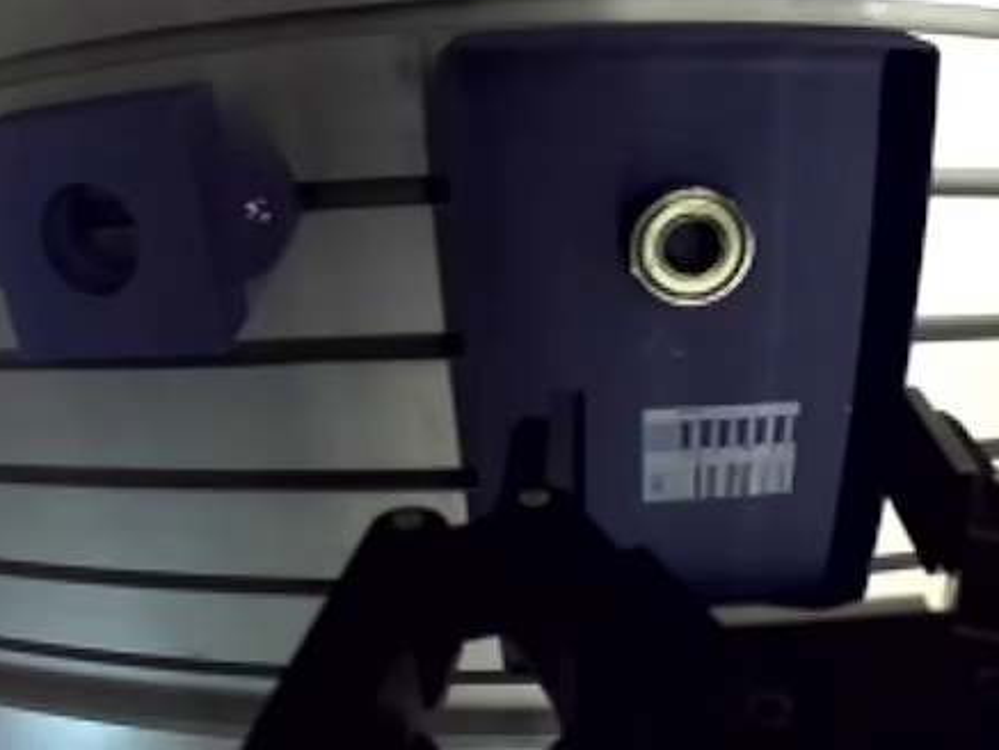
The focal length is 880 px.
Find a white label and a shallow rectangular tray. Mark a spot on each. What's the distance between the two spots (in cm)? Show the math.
White label: at (718, 451), depth: about 28.0 cm
Shallow rectangular tray: at (533, 234), depth: about 24.6 cm
Difference in the image plane: about 8.8 cm
Depth difference = 28.0 - 24.6 = 3.4 cm
Distance = sqrt(difference in the image plane^2 + depth difference^2) = sqrt(8.8^2 + 3.4^2) = 9.4 cm
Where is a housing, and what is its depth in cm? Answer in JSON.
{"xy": [101, 234], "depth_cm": 23.9}
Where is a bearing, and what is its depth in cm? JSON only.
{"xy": [696, 248], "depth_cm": 24.7}
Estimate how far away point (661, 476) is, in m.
0.283
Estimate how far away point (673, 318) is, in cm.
25.9
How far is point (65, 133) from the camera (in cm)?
20.8
